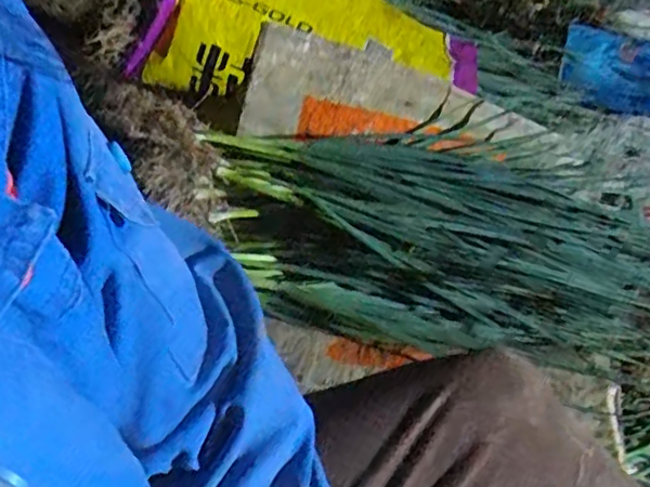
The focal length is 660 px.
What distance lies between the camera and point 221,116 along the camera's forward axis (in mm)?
1031

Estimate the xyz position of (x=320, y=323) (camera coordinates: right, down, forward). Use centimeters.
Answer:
(-0.7, 11.1, 92.4)

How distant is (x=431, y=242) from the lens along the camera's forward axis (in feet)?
2.864

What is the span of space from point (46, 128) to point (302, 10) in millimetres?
931

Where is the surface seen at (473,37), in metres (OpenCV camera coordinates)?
(0.280, -0.387, 1.236)

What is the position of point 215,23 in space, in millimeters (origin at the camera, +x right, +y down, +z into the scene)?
(-167, -336, 1014)

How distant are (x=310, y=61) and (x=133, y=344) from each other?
0.802 meters

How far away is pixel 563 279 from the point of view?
87.7cm

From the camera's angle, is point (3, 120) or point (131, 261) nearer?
point (3, 120)

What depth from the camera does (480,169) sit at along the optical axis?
0.980m

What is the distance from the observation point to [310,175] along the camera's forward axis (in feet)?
3.043

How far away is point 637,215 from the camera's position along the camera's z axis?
1034 millimetres

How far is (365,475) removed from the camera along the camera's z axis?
0.455 meters

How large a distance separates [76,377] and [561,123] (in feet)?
3.536

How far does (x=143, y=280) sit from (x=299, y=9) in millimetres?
900

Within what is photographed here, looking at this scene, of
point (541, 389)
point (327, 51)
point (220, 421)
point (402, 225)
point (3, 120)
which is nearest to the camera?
point (3, 120)

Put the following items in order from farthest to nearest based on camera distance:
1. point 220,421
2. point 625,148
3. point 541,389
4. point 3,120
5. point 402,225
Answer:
point 625,148 > point 402,225 > point 541,389 > point 220,421 > point 3,120

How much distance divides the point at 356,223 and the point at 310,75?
11.12 inches

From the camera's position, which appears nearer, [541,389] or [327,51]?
[541,389]

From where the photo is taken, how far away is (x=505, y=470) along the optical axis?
44.0cm

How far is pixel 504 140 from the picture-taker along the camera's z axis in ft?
3.350

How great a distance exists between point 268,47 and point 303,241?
31.4cm

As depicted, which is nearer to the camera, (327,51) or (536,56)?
(327,51)
